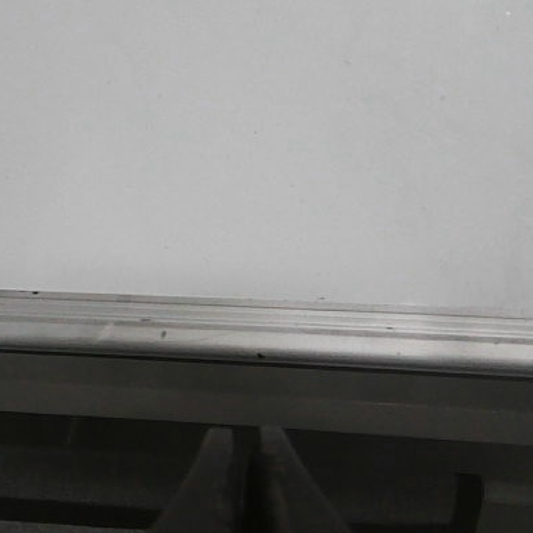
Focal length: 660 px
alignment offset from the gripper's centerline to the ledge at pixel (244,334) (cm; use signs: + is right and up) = [0.2, -2.2]
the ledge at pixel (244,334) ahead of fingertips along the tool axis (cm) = 10.8
